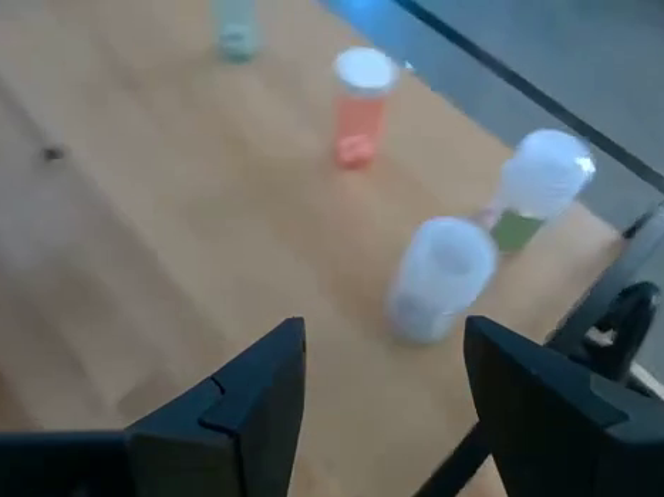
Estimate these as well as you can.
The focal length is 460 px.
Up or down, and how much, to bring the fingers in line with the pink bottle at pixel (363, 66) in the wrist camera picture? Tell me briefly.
2.5 inches up in the wrist view.
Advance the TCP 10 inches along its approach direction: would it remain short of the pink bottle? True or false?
False.
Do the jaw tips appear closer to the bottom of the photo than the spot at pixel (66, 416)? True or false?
False.
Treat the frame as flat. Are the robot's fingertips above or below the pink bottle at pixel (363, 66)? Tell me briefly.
The robot's fingertips appear below the pink bottle at pixel (363, 66) in the frame.
